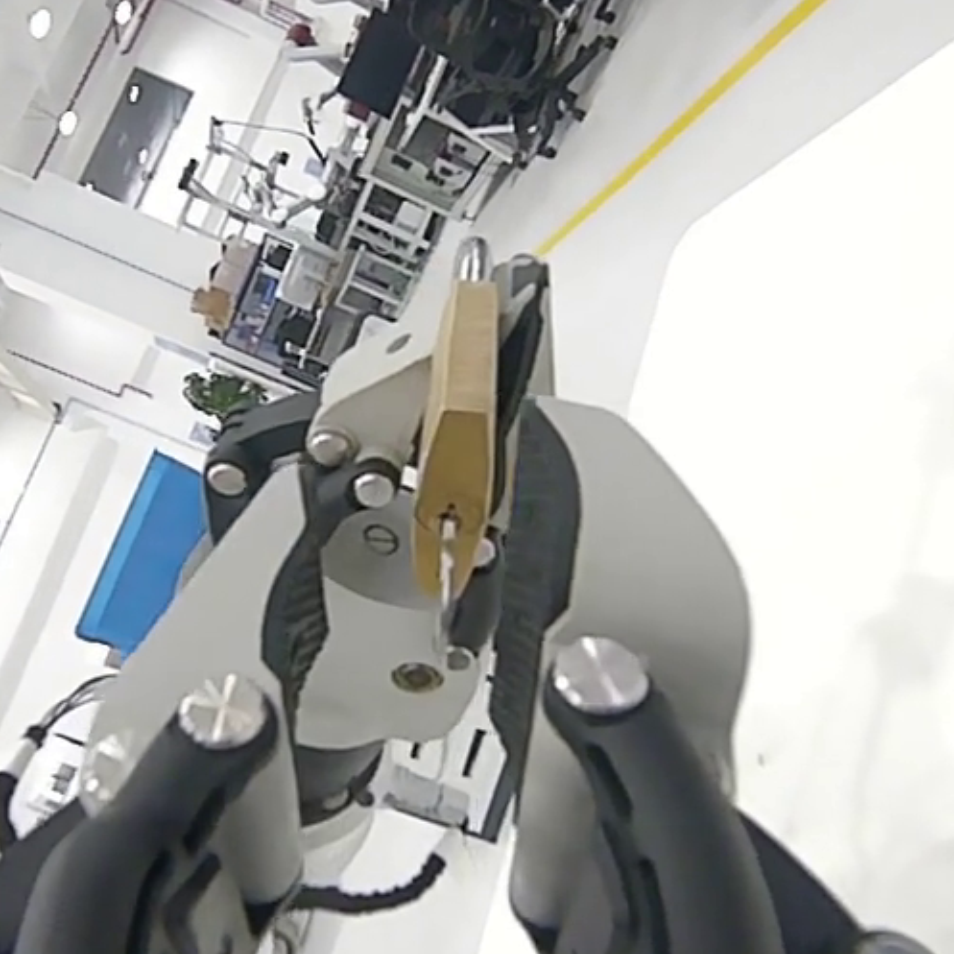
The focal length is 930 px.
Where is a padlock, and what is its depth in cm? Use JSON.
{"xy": [463, 423], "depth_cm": 13.6}
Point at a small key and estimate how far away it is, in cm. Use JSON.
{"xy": [448, 586], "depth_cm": 15.6}
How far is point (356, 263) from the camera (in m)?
5.244
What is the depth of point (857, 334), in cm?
41.3
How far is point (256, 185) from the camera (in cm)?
545.7
